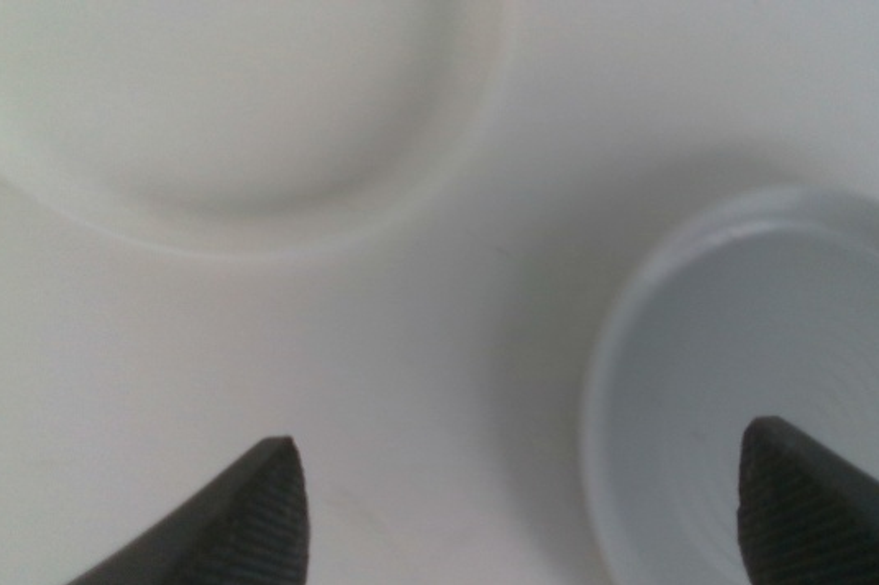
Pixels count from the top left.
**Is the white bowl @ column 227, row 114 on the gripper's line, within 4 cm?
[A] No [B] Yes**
[A]

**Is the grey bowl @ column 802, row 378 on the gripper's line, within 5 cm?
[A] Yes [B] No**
[B]

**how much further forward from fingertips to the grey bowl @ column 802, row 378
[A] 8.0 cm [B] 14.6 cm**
[B]

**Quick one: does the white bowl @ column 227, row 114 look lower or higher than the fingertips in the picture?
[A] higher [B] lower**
[A]

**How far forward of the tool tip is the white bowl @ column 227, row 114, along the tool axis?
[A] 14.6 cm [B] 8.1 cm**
[A]

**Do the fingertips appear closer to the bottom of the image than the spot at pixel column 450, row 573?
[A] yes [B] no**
[B]

